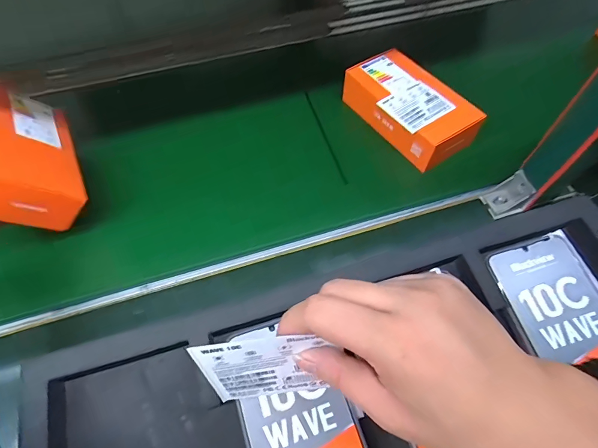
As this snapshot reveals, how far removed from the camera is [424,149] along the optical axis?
48.3cm

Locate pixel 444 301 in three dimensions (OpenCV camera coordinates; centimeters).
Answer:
(6.8, 3.6, 16.6)

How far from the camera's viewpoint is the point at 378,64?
54.8 cm

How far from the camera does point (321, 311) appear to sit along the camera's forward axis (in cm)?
16.8

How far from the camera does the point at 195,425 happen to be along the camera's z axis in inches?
10.19

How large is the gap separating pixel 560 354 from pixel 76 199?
0.499 meters

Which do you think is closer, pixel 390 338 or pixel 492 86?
pixel 390 338

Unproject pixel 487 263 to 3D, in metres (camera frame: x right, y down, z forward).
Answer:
(0.159, 0.033, 0.297)

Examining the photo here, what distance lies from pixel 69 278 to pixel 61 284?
12mm

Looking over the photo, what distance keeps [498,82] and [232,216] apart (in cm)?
107.1

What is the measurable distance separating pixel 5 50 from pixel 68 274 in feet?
3.117

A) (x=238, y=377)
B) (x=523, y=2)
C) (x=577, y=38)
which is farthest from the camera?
(x=523, y=2)

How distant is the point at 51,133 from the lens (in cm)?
45.0

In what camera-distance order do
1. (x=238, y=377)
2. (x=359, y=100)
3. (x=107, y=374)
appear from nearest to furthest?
1. (x=238, y=377)
2. (x=107, y=374)
3. (x=359, y=100)

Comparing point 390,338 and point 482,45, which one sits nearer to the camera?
point 390,338

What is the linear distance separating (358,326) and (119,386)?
218 millimetres

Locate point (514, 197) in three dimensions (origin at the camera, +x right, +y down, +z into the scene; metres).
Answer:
(0.286, -0.035, 0.469)

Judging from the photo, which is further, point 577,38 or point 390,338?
point 577,38

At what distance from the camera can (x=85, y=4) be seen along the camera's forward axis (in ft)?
3.520

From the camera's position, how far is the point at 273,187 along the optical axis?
573 mm

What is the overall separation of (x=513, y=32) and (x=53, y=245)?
49.03 inches

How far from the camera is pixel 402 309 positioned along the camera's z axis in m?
0.159

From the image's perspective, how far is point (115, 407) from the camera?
10.55 inches
